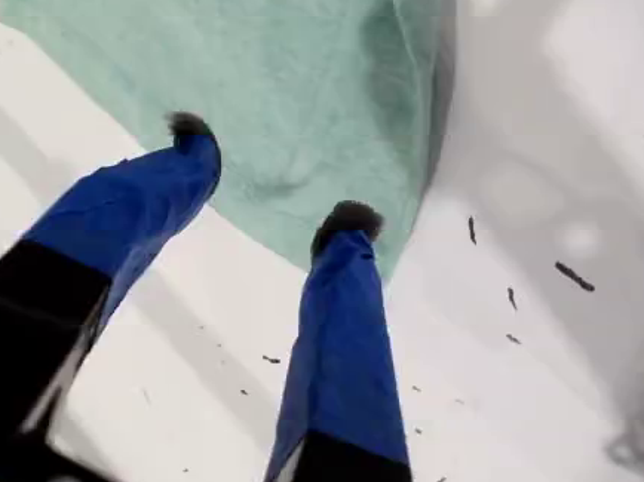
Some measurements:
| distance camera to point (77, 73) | 36 centimetres |
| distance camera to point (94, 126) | 37 centimetres |
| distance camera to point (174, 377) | 38 centimetres |
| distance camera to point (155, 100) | 34 centimetres |
